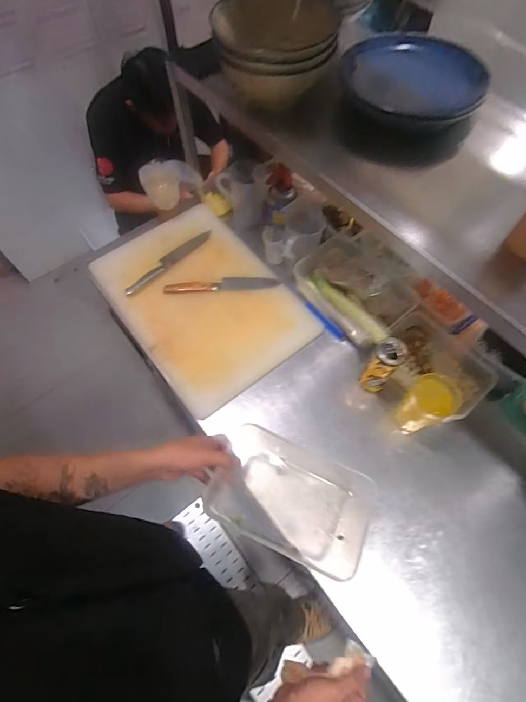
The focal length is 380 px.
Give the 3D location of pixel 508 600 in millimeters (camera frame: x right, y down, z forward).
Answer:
(415, 422, 639)

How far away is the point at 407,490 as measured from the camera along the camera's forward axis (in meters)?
0.718

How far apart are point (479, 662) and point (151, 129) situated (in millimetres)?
1668

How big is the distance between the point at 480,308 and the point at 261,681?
87.1cm

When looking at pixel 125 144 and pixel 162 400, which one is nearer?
pixel 125 144

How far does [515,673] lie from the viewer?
59.2 centimetres

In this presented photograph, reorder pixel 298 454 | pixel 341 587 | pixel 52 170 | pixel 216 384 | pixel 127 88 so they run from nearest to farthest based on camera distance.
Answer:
pixel 341 587 → pixel 298 454 → pixel 216 384 → pixel 127 88 → pixel 52 170

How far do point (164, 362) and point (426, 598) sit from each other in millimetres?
665

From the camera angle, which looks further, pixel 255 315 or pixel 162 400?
pixel 162 400

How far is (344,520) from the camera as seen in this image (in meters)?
0.696

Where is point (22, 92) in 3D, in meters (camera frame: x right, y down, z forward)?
(-0.942, -1.010, 1.482)

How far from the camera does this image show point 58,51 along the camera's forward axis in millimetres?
1462

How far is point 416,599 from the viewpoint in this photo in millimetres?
638

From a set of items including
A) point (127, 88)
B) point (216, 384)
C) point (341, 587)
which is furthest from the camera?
point (127, 88)

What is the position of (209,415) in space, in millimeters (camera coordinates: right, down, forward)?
(-112, 135, 797)

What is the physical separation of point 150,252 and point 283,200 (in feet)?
1.159

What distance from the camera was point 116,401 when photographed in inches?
67.86

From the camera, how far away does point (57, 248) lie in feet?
6.278

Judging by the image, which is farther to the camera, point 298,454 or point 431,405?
point 298,454

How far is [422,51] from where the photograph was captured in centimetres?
69.7

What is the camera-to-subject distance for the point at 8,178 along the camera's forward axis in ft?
5.300

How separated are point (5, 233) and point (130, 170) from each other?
75.3cm

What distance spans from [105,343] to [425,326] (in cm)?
143.1
